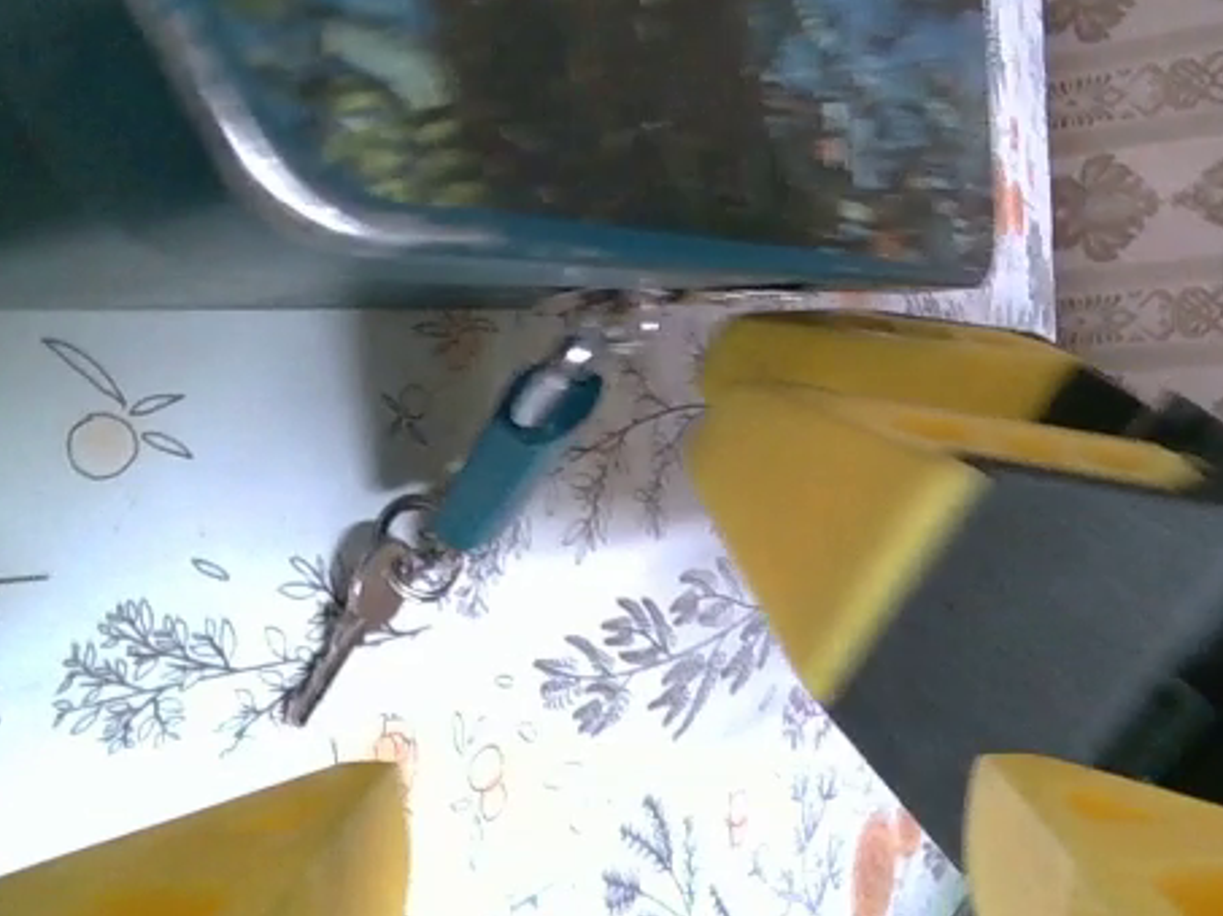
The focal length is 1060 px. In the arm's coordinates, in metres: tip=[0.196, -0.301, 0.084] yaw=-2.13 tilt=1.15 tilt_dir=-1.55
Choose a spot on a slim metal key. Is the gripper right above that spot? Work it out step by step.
Slim metal key: at (330, 641)
Going straight down, the gripper lands at: (168, 727)
Offset right in the image ≈ 0.026 m
Offset up in the image ≈ 0.008 m
Image right, in the arm's axes = (cos(yaw), sin(yaw)) = (cos(-2.13), sin(-2.13)) = (-0.531, -0.848)
Image up, in the arm's axes = (-sin(yaw), cos(yaw)) = (0.848, -0.531)
Move = offset right × image right + offset up × image up = 0.026 × (-0.531, -0.848) + 0.008 × (0.848, -0.531) = (-0.007, -0.026) m
Goal = tip + move = (0.196, -0.301) + (-0.007, -0.026) = (0.189, -0.327) m
Length of the move = √((-0.007)² + (-0.026)²) = 0.027 m
Lined up (within 0.02 m)? 0.027 ≥ 0.02, so no
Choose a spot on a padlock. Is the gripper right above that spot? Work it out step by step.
Padlock: at (517, 447)
Going straight down, the gripper lands at: (168, 727)
Offset right in the image ≈ 0.037 m
Offset up in the image ≈ 0.035 m
Image right, in the arm's axes = (cos(yaw), sin(yaw)) = (cos(-2.13), sin(-2.13)) = (-0.531, -0.848)
Image up, in the arm's axes = (-sin(yaw), cos(yaw)) = (0.848, -0.531)
Move = offset right × image right + offset up × image up = 0.037 × (-0.531, -0.848) + 0.035 × (0.848, -0.531) = (0.010, -0.050) m
Goal = tip + move = (0.196, -0.301) + (0.010, -0.050) = (0.206, -0.351) m
Length of the move = √(0.010² + (-0.050)²) = 0.051 m
Lined up (within 0.02 m)? 0.051 ≥ 0.02, so no
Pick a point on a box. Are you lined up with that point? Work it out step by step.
Box: at (611, 17)
Going straight down, the gripper lands at: (168, 727)
Offset right in the image ≈ -0.014 m, after correcting for the viewing angle (in raw pixels, the point is right of the landing spot)
Offset up in the image ≈ 0.067 m
Image right, in the arm's axes = (cos(yaw), sin(yaw)) = (cos(-2.13), sin(-2.13)) = (-0.531, -0.848)
Image up, in the arm's axes = (-sin(yaw), cos(yaw)) = (0.848, -0.531)
Move = offset right × image right + offset up × image up = -0.014 × (-0.531, -0.848) + 0.067 × (0.848, -0.531) = (0.064, -0.024) m
Goal = tip + move = (0.196, -0.301) + (0.064, -0.024) = (0.260, -0.325) m
Length of the move = √(0.064² + (-0.024)²) = 0.068 m
Lined up (within 0.02 m)? 0.068 ≥ 0.02, so no
